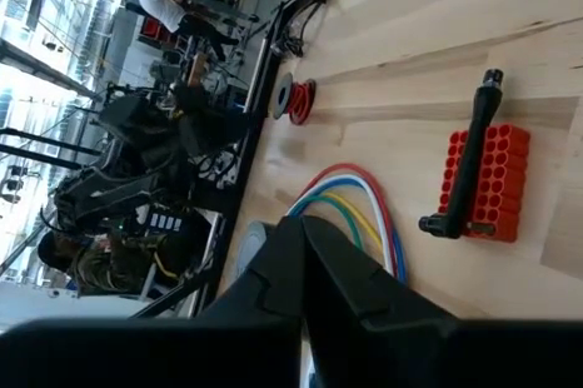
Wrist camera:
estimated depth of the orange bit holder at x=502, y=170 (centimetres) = 22
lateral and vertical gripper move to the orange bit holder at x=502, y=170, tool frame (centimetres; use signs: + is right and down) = (12, 3)
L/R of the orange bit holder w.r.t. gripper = right
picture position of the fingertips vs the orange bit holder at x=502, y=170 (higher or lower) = lower
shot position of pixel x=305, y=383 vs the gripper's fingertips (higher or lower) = lower
